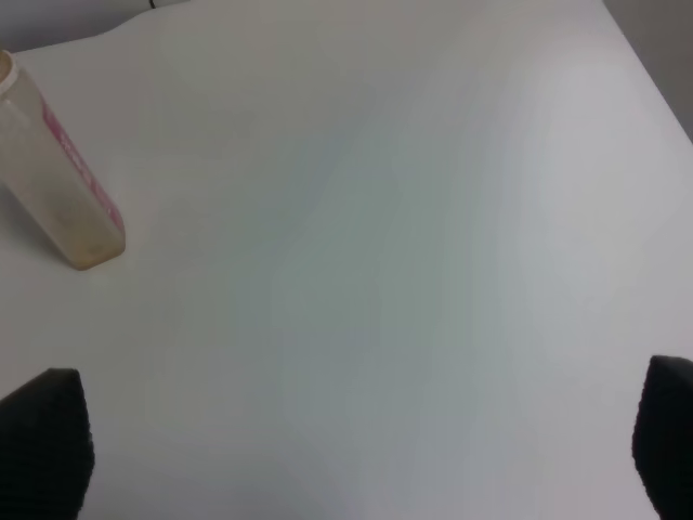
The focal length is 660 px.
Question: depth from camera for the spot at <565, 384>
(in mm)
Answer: 353 millimeters

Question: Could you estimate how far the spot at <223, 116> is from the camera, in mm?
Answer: 518 millimeters

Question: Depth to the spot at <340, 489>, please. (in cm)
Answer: 32.9 centimeters

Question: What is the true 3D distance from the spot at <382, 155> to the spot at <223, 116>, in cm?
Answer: 13.5 centimeters

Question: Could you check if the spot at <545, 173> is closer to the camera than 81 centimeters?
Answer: yep

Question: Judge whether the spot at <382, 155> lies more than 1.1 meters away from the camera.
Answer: nope

